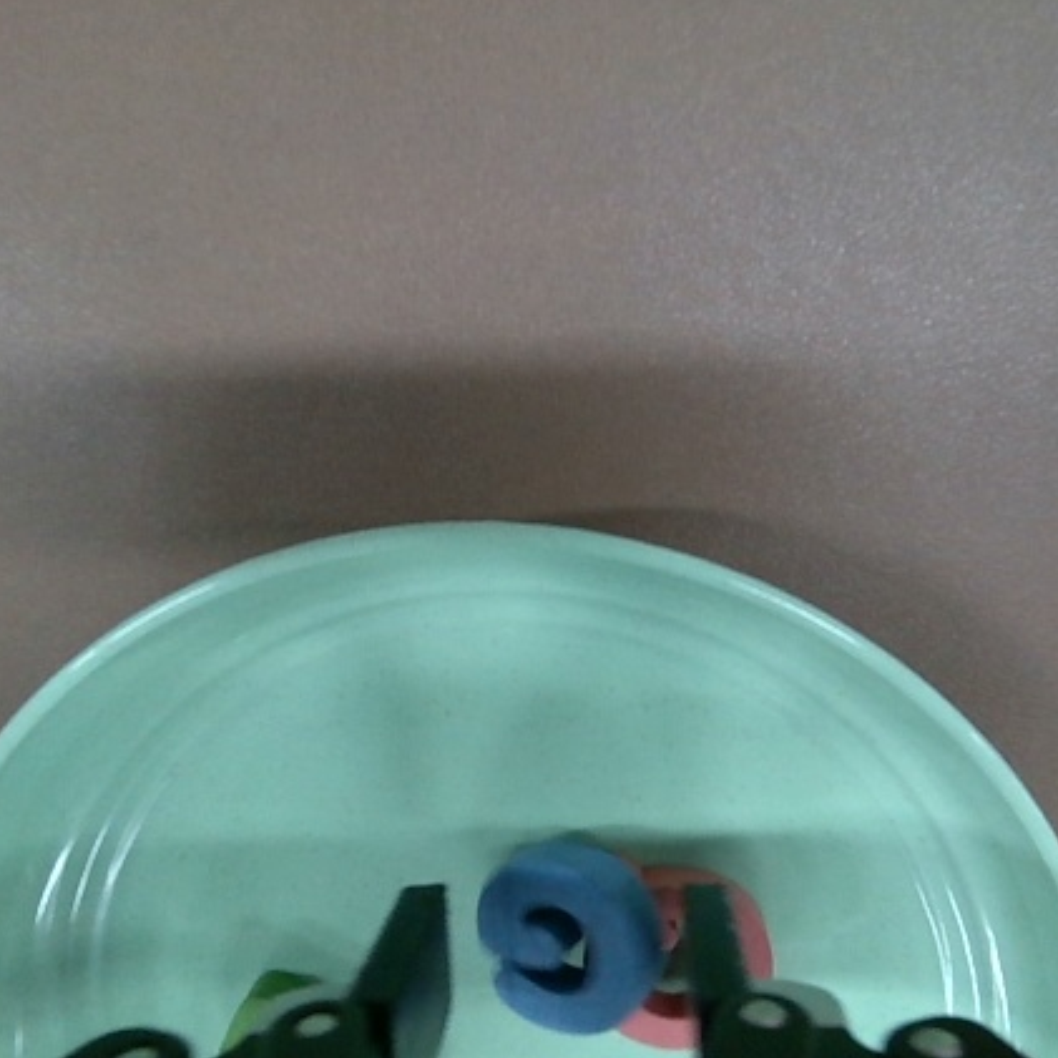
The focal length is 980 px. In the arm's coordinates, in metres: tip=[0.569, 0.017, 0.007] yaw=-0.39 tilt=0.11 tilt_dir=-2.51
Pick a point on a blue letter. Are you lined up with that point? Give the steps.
Blue letter: pixel (564, 936)
Where the gripper would land: (562, 936)
Gap right in the picture ≈ 0.002 m
Gap up in the picture ≈ 0.006 m
Picture right, in the arm's axes = (cos(yaw), sin(yaw)) = (cos(-0.39), sin(-0.39)) = (0.925, -0.380)
Picture up, in the arm's axes = (-sin(yaw), cos(yaw)) = (0.380, 0.925)
Move = gap right × picture right + gap up × picture up = 0.002 × (0.925, -0.380) + 0.006 × (0.380, 0.925) = (0.004, 0.005) m
New position = tip + move = (0.569, 0.017) + (0.004, 0.005) = (0.573, 0.022) m
Length of the move = √(0.004² + 0.005²) = 0.006 m
Lined up (within 0.02 m)? 0.006 < 0.02, so yes
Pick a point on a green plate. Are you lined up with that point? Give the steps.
Green plate: pixel (194, 702)
Where the gripper would land: (562, 936)
Gap right in the picture ≈ -0.060 m
Gap up in the picture ≈ 0.040 m
Picture right, in the arm's axes = (cos(yaw), sin(yaw)) = (cos(-0.39), sin(-0.39)) = (0.925, -0.380)
Picture up, in the arm's axes = (-sin(yaw), cos(yaw)) = (0.380, 0.925)
Move = gap right × picture right + gap up × picture up = -0.060 × (0.925, -0.380) + 0.040 × (0.380, 0.925) = (-0.040, 0.060) m
New position = tip + move = (0.569, 0.017) + (-0.040, 0.060) = (0.529, 0.077) m
Length of the move = √((-0.040)² + 0.060²) = 0.072 m
Lined up (within 0.02 m)? 0.072 ≥ 0.02, so no
